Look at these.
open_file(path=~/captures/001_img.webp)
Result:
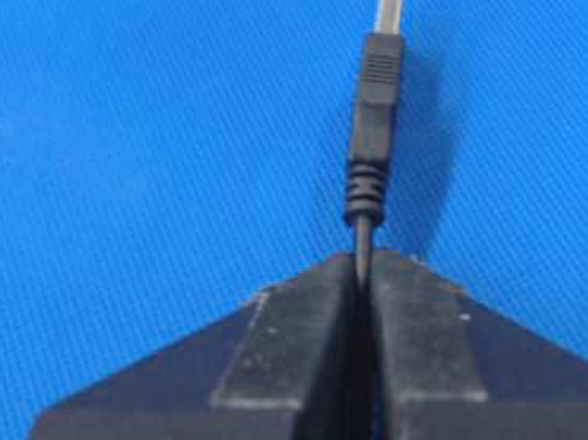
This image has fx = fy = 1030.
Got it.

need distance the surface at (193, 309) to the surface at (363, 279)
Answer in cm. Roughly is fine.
about 3 cm
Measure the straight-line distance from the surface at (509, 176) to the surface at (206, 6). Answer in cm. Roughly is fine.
about 7 cm
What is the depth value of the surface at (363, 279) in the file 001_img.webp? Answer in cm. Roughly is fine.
about 15 cm
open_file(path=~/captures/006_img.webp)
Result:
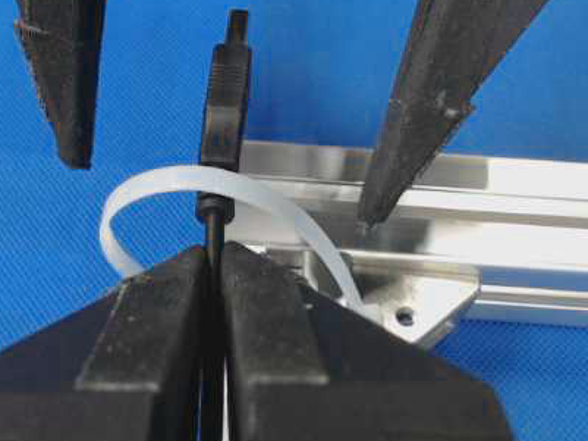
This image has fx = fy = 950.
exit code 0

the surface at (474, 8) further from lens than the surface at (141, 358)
yes
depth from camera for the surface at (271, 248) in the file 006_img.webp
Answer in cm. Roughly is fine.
about 21 cm
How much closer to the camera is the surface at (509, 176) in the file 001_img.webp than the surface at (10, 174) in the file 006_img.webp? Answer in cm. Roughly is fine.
6 cm
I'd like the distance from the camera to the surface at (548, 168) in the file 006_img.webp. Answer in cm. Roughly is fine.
about 22 cm
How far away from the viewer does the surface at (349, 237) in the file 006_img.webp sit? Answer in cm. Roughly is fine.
about 21 cm
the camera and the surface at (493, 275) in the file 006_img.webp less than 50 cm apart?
yes
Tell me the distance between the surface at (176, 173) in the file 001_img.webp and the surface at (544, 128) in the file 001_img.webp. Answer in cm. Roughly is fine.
about 7 cm
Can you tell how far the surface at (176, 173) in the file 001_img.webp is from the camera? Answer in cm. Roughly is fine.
about 19 cm
